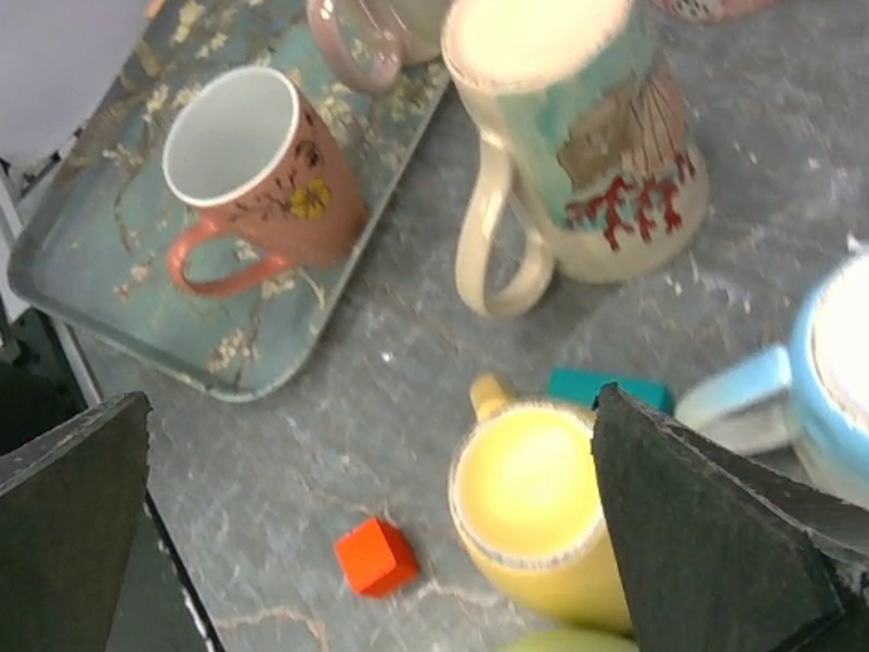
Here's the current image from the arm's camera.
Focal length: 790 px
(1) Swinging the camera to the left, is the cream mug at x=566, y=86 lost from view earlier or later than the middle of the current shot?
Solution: earlier
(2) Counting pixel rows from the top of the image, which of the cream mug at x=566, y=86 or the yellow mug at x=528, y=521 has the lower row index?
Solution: the cream mug
